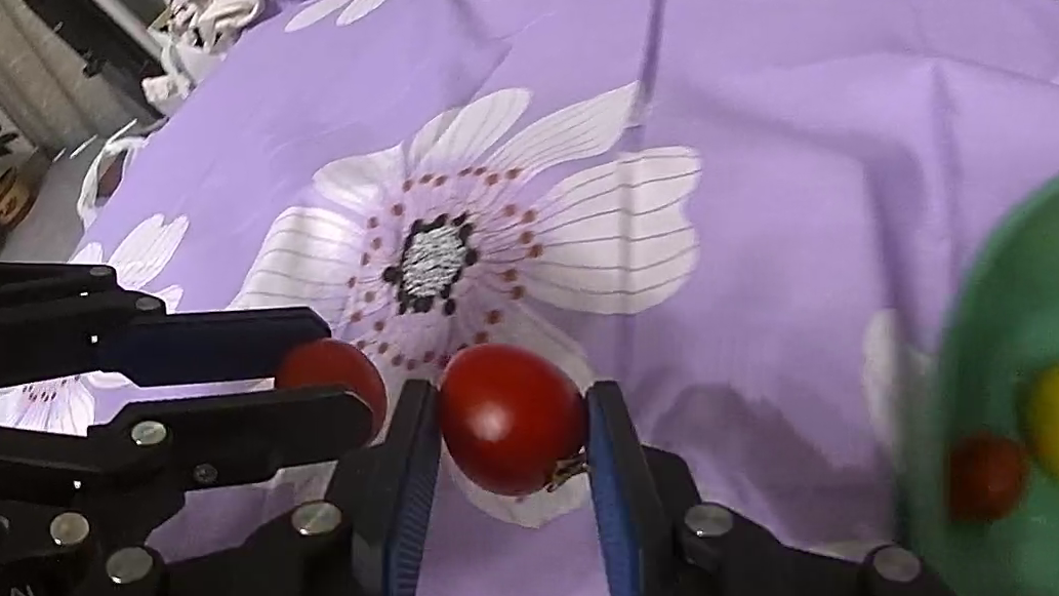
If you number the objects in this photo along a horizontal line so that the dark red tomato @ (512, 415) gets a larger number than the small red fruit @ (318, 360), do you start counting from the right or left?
left
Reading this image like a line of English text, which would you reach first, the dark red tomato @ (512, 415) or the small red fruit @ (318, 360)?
the small red fruit
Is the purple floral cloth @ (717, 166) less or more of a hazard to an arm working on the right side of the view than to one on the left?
more
